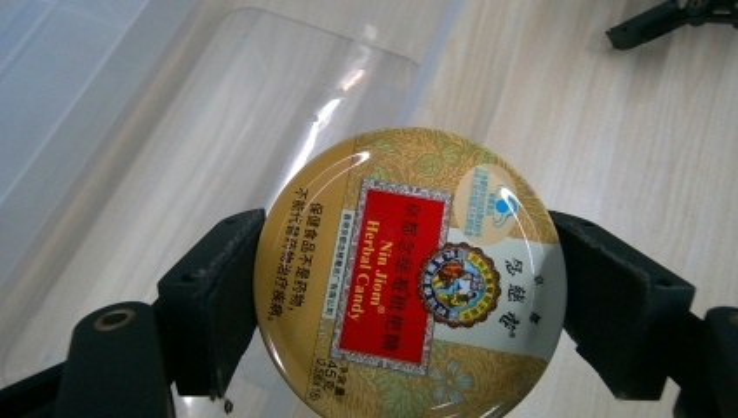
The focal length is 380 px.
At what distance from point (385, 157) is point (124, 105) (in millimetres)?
273

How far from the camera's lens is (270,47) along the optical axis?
0.28m

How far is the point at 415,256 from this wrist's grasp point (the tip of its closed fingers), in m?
0.03

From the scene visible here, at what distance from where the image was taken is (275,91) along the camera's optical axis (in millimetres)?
275

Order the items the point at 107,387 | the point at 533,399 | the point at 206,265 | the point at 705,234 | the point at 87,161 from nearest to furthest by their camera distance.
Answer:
1. the point at 107,387
2. the point at 206,265
3. the point at 533,399
4. the point at 705,234
5. the point at 87,161

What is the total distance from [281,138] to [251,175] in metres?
0.03

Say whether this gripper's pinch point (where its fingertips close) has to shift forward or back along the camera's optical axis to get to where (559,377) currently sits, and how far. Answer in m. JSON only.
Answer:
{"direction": "forward", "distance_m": 0.104}

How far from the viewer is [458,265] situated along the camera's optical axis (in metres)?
0.08

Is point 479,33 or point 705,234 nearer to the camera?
point 705,234

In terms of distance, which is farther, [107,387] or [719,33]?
[719,33]

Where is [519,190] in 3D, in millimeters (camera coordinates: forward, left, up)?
(82, -33, 4)

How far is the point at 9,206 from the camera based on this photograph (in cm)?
25.6

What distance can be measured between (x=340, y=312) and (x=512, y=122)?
228mm

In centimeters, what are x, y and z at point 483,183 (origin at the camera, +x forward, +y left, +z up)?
(8.2, -2.5, 0.6)

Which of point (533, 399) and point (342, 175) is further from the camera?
point (533, 399)

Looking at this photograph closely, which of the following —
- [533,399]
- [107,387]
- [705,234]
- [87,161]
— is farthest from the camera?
[87,161]

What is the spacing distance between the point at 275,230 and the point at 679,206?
27.4 centimetres

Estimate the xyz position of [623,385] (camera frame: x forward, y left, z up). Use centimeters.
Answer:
(7.0, -4.8, -3.3)

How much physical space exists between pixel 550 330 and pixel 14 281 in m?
0.31

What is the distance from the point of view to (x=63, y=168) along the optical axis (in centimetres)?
26.2

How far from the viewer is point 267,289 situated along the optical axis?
3.20 inches

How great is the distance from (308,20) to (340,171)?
25.3cm

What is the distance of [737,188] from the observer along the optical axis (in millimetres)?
245

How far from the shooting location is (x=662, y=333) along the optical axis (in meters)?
0.07

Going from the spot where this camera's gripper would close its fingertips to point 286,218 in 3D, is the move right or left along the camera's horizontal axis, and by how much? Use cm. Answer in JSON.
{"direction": "left", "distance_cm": 2.8}

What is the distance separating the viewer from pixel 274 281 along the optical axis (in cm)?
8.1

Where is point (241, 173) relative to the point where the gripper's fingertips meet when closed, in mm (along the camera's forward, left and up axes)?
(144, 97, 32)
